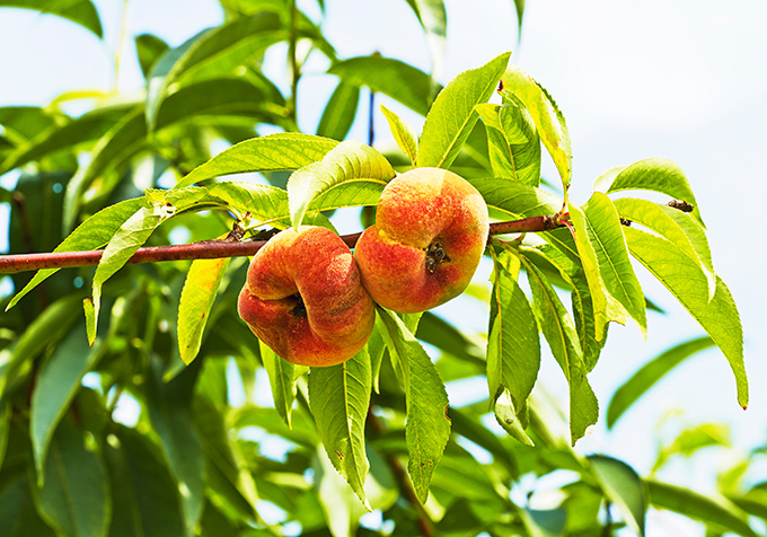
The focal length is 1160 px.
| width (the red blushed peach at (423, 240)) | 6.1 centimetres |
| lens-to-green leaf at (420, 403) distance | 51.7 centimetres |
